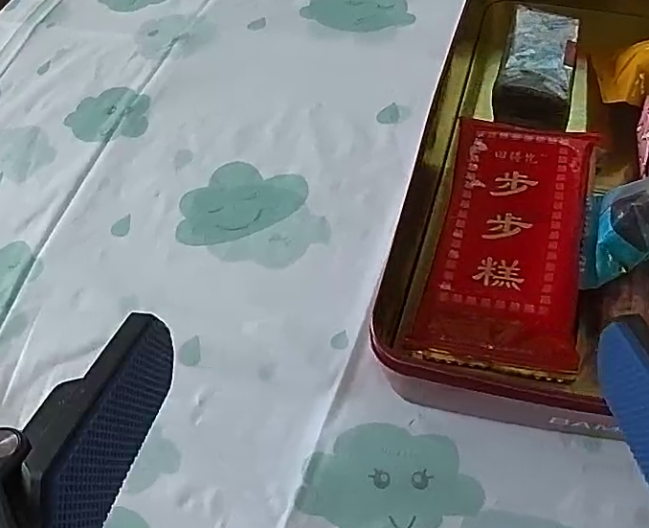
Input: Is the surface at (x=290, y=397) nearer than 500 millimetres to the camera or not? (Y/N)
Output: Y
Input: depth of the surface at (x=605, y=44)
(in mm) Say it as you would aloud.
Output: two hundred seventy-eight millimetres
Input: How far is the surface at (x=605, y=44) from the surface at (x=576, y=419) (mm)? Say it as you would aloud.
Output: two hundred six millimetres
Input: Please report the distance between the lens and the surface at (x=576, y=419). (in mm) Say it as you would aloud.
Output: one hundred eighty-nine millimetres
Input: The surface at (x=594, y=266) or the surface at (x=75, y=376), farther from camera?
Output: the surface at (x=75, y=376)
